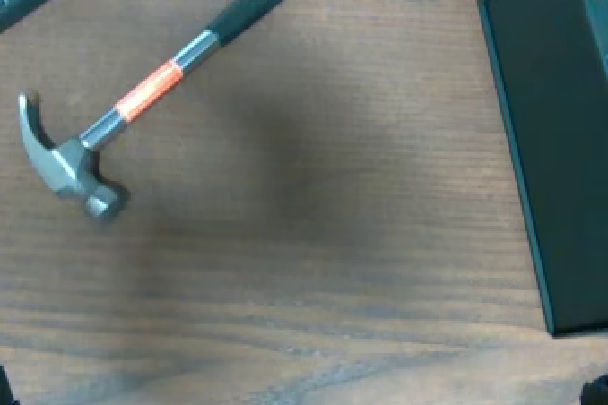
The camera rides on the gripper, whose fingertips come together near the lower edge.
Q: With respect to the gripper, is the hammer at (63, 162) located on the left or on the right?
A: Left
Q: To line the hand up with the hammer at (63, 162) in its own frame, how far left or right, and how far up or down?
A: Left: 3.9 in / down: 0.9 in
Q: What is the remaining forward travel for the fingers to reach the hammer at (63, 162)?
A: 6.2 in
